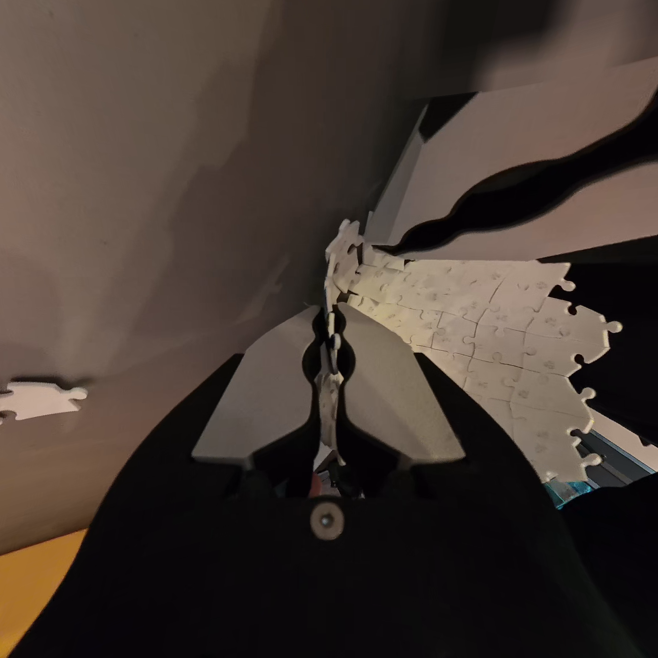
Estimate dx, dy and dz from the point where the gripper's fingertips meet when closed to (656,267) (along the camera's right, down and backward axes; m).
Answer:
(0.261, -0.039, -0.077)

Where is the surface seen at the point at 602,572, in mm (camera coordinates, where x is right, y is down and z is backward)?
(203, 181, -205)

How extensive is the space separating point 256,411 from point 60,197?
7.6 centimetres

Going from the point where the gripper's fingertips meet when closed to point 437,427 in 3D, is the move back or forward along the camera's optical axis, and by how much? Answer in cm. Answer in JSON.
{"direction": "back", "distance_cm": 7.3}

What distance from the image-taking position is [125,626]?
0.04m

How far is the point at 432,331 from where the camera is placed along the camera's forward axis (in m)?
0.18

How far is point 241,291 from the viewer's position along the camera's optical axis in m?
0.12

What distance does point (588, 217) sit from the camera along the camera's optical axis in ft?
0.24

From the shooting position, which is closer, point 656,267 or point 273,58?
point 273,58

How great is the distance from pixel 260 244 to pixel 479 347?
0.14 meters

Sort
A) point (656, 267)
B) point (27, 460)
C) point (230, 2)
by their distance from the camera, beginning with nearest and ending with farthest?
point (230, 2), point (27, 460), point (656, 267)

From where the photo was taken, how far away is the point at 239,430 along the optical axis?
0.07 m

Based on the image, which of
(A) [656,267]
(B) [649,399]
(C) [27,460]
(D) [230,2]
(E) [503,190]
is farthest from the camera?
(B) [649,399]

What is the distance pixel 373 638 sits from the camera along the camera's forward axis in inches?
1.47

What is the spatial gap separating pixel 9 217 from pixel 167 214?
3.6 centimetres

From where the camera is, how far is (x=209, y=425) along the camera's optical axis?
0.07 m

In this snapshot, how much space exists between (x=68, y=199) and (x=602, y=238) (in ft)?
0.48

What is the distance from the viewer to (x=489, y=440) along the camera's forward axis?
66mm

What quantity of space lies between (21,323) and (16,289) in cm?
1.3

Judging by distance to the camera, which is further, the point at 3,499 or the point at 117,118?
the point at 3,499

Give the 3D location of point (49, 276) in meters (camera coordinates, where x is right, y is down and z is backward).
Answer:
(-0.084, -0.016, -0.083)

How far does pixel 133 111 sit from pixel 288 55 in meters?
0.04

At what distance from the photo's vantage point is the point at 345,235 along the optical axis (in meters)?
0.12

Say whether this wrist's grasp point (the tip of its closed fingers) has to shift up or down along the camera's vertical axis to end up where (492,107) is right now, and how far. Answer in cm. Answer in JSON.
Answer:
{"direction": "up", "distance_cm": 3.6}

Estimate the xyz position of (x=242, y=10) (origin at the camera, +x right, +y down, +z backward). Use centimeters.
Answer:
(-2.1, -7.7, -6.7)

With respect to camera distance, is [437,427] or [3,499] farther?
[3,499]

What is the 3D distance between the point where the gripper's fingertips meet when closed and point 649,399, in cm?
30.4
